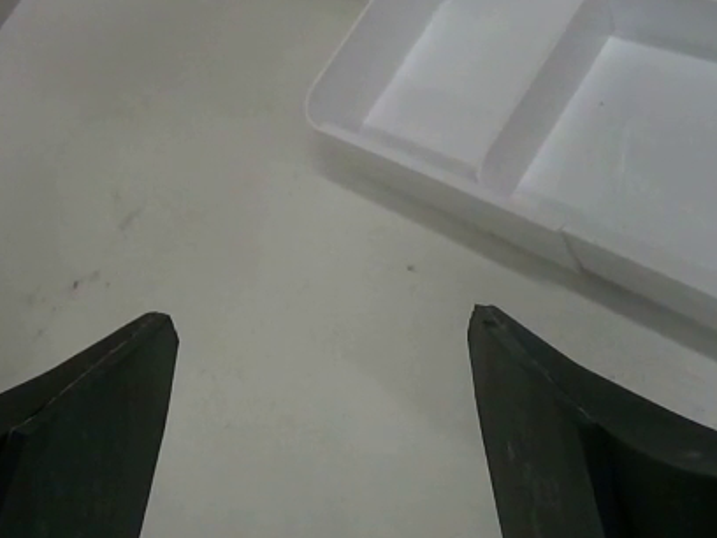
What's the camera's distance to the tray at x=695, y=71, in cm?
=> 27.0
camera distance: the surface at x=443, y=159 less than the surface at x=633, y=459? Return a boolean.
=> false
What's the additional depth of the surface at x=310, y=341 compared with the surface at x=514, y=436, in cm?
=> 19.8
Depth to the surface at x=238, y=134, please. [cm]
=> 37.9
